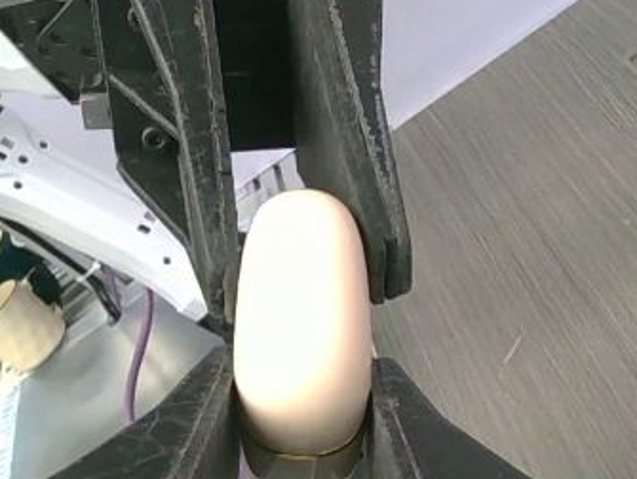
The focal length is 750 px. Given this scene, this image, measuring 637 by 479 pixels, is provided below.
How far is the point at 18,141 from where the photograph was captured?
19.61 inches

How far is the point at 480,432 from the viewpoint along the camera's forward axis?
509 mm

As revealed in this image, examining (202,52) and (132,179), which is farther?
(132,179)

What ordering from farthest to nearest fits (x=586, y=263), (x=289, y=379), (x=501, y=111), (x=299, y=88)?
(x=501, y=111) > (x=586, y=263) > (x=299, y=88) > (x=289, y=379)

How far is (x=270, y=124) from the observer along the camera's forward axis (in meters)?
0.199

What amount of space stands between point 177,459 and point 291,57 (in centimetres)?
12.8

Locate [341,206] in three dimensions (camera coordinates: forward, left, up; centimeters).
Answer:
(13.5, -0.4, 0.6)

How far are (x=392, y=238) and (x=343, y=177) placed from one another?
17mm

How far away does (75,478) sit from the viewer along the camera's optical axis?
3.11 inches

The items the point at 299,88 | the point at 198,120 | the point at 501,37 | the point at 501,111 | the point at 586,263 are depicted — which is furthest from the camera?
the point at 501,37

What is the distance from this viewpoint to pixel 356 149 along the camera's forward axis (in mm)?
139

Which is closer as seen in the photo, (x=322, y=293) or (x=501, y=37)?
(x=322, y=293)

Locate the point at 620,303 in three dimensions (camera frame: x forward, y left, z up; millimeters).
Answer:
(504, -206, -44)

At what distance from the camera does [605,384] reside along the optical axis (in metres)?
0.476

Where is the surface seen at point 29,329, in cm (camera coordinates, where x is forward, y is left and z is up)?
(88.6, 34.7, -10.9)

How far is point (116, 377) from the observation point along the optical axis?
81.1 cm

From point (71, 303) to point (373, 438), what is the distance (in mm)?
925

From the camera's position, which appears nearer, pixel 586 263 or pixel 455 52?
pixel 586 263

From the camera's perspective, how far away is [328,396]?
0.111m

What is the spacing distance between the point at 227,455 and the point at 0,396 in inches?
36.76

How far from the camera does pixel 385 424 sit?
0.098 meters

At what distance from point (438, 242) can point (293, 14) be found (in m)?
0.480

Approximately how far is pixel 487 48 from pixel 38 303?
0.602 metres
